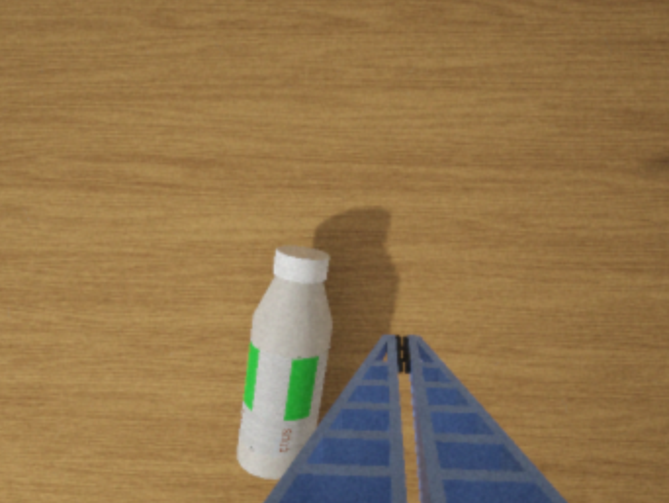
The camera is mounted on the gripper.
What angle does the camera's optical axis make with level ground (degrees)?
76 deg.
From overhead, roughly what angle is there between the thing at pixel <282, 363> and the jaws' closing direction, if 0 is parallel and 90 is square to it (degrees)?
81 deg.
